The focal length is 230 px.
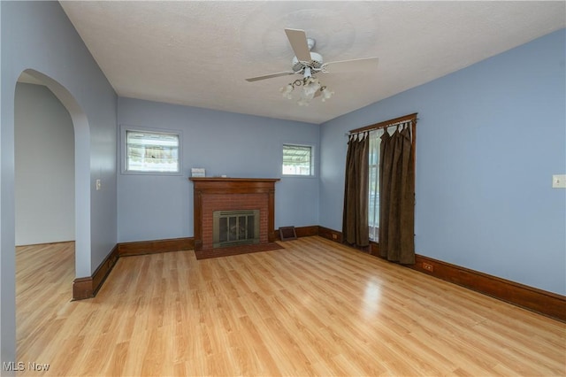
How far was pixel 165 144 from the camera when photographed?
4266 millimetres

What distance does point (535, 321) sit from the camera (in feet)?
6.86

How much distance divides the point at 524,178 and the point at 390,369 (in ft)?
7.70

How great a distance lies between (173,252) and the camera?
4.16 meters

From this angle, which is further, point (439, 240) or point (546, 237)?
point (439, 240)

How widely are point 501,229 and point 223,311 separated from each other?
10.2 feet

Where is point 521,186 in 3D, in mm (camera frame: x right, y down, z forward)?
(2481, -23, 2371)

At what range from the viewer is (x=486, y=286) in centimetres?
260

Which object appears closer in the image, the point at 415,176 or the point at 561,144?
the point at 561,144

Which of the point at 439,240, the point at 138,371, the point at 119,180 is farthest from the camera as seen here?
the point at 119,180

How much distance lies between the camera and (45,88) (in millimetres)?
4090

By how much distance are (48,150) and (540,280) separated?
716cm

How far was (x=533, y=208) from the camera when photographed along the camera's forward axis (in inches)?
90.3

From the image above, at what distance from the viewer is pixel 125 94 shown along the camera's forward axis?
12.5 feet

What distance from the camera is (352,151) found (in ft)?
14.8

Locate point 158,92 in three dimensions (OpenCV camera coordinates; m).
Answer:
(-2.01, -1.55, 3.68)

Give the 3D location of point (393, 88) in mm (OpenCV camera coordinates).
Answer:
(1658, -1511, 3430)

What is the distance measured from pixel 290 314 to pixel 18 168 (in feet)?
17.0

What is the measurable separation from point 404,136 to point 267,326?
317 cm

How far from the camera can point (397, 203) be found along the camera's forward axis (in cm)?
355

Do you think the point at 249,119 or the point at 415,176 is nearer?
the point at 415,176

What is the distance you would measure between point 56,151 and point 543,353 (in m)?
6.82

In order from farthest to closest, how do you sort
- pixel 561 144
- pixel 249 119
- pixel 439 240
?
pixel 249 119 → pixel 439 240 → pixel 561 144
